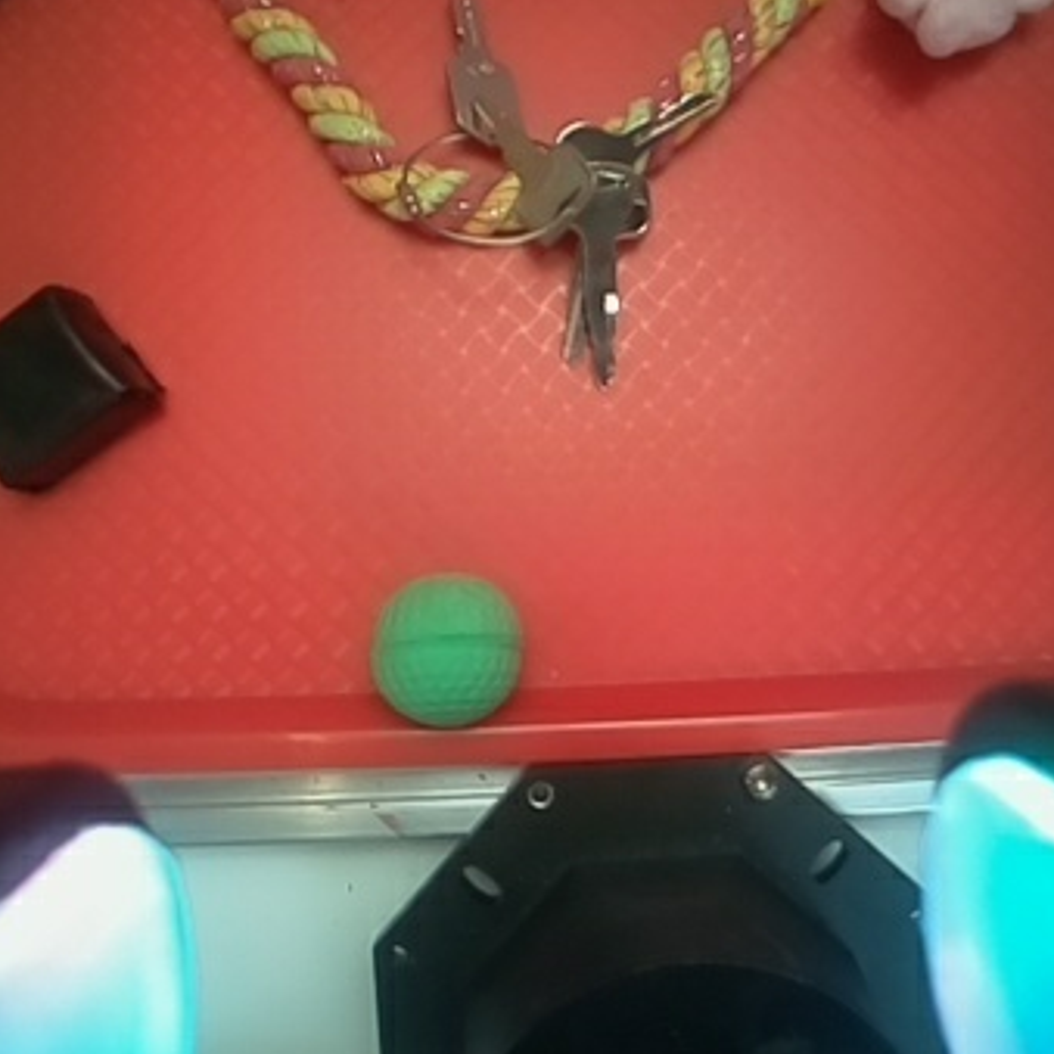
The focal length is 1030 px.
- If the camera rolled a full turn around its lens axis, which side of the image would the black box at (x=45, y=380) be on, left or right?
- left
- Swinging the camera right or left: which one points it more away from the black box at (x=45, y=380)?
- right
